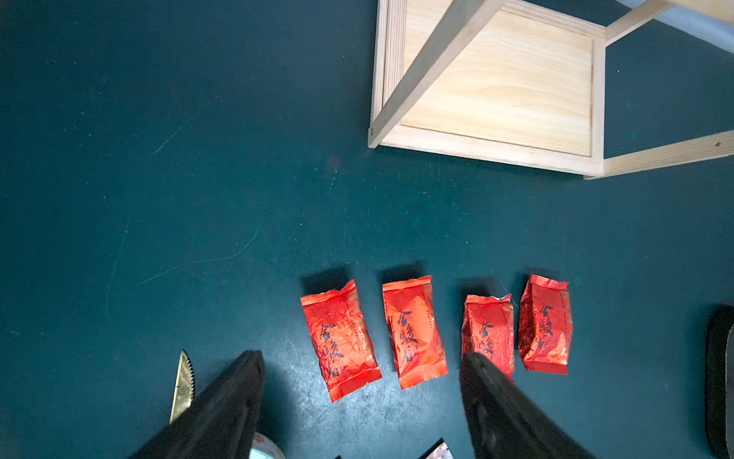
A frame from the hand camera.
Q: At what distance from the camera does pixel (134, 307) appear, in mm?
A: 228 millimeters.
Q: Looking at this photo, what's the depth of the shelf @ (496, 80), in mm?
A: 295 millimeters.
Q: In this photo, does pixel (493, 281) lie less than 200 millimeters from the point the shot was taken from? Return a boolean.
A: False
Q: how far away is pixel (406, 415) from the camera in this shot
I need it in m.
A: 0.279 meters.
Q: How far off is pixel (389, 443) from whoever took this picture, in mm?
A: 274 millimeters.
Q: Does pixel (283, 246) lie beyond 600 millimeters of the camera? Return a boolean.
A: False
